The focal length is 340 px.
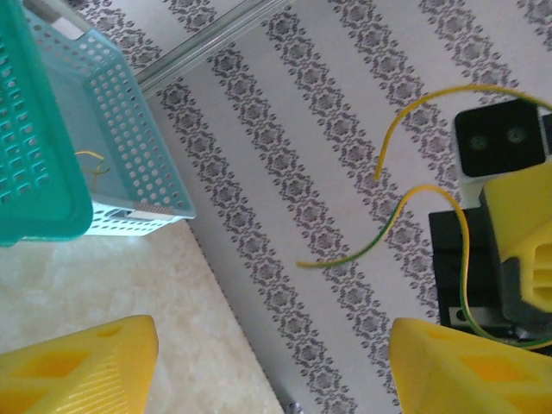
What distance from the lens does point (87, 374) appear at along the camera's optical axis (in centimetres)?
6.2

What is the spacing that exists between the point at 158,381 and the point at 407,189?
51.8 cm

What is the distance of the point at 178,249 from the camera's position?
551 millimetres

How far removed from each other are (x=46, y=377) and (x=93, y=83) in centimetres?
55.2

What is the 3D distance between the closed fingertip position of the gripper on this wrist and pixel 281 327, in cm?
61.6

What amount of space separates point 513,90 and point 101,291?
72.4 cm

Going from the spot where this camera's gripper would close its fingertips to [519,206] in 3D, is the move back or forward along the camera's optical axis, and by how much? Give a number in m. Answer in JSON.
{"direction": "forward", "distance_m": 0.027}

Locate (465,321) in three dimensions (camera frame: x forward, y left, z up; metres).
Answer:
(0.173, -0.101, -0.057)

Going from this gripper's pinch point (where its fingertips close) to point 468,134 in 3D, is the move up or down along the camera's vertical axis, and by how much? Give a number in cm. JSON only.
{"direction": "up", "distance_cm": 7.8}

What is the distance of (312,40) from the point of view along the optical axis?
67.3cm

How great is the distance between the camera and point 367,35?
2.138 feet

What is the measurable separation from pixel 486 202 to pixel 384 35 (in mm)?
622

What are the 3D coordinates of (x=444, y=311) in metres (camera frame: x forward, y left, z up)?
(0.179, -0.093, -0.054)

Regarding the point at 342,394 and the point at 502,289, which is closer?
the point at 502,289

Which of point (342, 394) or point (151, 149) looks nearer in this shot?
point (151, 149)

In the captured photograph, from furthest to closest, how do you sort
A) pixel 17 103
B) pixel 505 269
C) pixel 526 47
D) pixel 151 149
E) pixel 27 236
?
pixel 526 47
pixel 151 149
pixel 17 103
pixel 27 236
pixel 505 269

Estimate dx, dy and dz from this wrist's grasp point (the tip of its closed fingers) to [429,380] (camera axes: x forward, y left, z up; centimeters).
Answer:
(-2.1, -3.4, -0.3)

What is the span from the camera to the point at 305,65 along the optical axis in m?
0.675

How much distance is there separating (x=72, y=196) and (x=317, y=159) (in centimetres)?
50.9

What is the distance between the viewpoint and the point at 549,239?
0.114 m

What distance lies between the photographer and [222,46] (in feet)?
2.317

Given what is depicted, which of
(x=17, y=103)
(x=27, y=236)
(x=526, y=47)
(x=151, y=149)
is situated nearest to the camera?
(x=27, y=236)

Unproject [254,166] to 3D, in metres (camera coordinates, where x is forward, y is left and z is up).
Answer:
(0.695, 0.031, 0.088)

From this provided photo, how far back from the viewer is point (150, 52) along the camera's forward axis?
2.202 feet

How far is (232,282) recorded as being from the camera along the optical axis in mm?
697

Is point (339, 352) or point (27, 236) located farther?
point (339, 352)

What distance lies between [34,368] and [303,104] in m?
0.664
